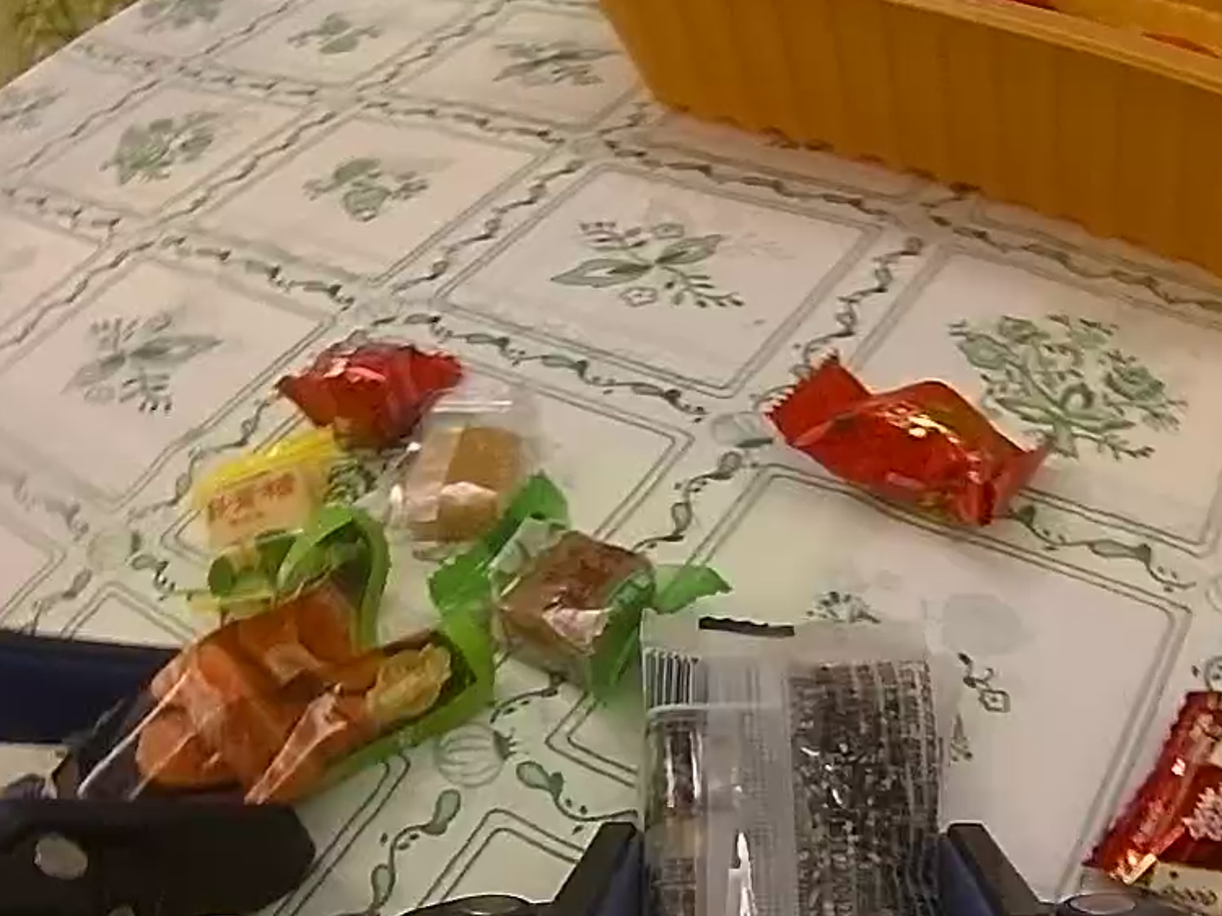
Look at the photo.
Test: the red foil-wrapped candy @ (x=916, y=444) width greater than 0.01 m? True or false? -> true
i need the depth for the red foil-wrapped candy @ (x=916, y=444)
Answer in metres. No need to be exact. -> roughly 0.21 m
